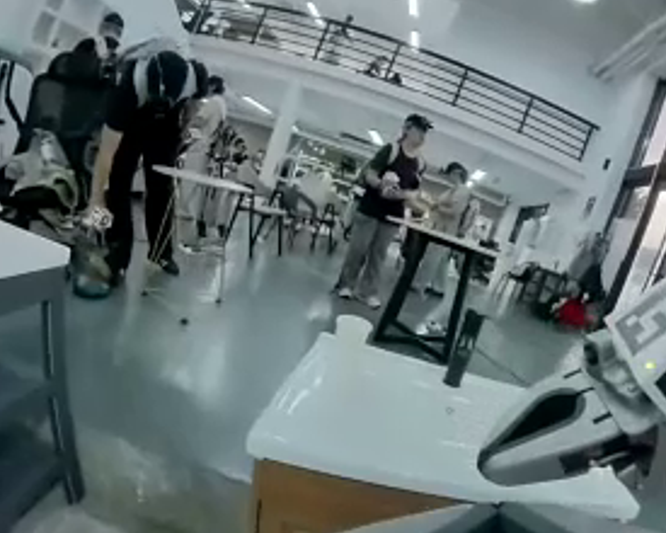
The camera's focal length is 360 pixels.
**Question:** Along the camera's viewing axis, how much farther is the point at (514, 122) than the point at (289, 267)? A rough figure will do.
**Answer:** That's about 5 ft.

**Question:** Does the point at (243, 463) lie farther from the camera than the point at (379, 122)?
**Answer:** no

**Question:** What depth would a depth sensor at the camera report for the point at (550, 52)? A rough figure will do.
**Answer:** Roughly 15 ft from the viewpoint.

**Question:** Estimate, in the real 3D scene, the distance from the point at (514, 122) to the point at (265, 37). A rough figure will do.
**Answer:** About 14 ft apart.

**Question:** For this image, determine the depth of the point at (265, 37). A rough figure will do.
**Answer:** About 20 ft from the camera.

**Question:** Is it more than 1 ft from the camera to the point at (357, 333)?
**Answer:** yes

**Question:** Distance, the point at (550, 52) to the point at (289, 267)? A rough figure will do.
**Answer:** Somewhere around 16 ft.

